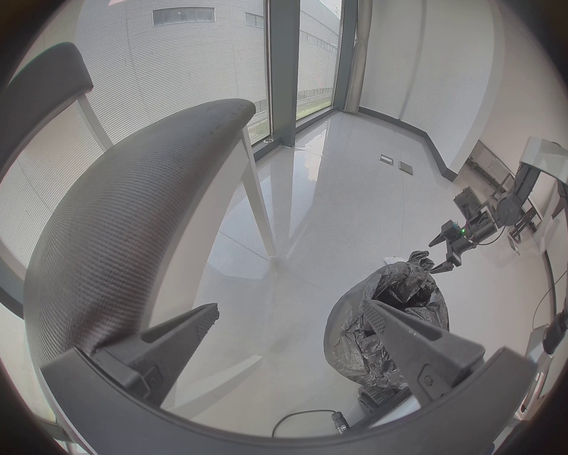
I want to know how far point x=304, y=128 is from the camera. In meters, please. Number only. 1.27
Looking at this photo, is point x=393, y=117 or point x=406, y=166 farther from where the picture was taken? point x=393, y=117
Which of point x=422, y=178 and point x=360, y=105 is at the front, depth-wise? point x=422, y=178
